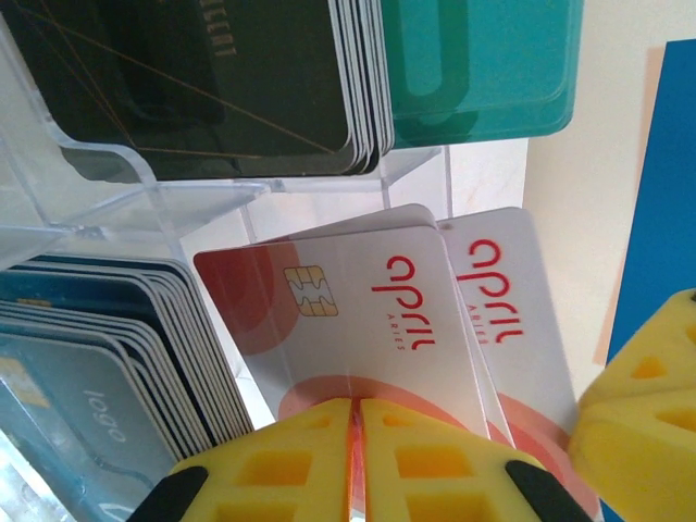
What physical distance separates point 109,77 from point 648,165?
1.986 feet

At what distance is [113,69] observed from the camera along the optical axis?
0.202ft

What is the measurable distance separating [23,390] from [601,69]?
61.8 centimetres

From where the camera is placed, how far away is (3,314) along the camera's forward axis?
0.066m

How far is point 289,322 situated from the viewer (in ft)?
0.284

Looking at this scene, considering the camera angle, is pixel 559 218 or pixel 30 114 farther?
pixel 559 218

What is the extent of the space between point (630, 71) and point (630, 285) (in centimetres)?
26.5

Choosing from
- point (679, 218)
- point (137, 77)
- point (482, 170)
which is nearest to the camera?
point (137, 77)

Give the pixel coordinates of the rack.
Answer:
(163,207)

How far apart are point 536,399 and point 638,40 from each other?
22.54 inches

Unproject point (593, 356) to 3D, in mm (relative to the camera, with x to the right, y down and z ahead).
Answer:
(352, 138, 610)

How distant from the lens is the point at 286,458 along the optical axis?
70mm

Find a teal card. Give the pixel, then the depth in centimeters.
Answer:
(479, 65), 6.2 centimeters

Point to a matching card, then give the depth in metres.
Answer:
(517, 315), 0.074 metres

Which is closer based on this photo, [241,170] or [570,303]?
[241,170]

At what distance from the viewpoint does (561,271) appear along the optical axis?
1.962ft

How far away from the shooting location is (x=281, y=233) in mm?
188

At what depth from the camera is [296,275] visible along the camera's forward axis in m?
0.080

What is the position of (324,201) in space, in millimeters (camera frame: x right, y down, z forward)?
(-12, -29, 209)

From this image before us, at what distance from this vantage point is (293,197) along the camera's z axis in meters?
0.190
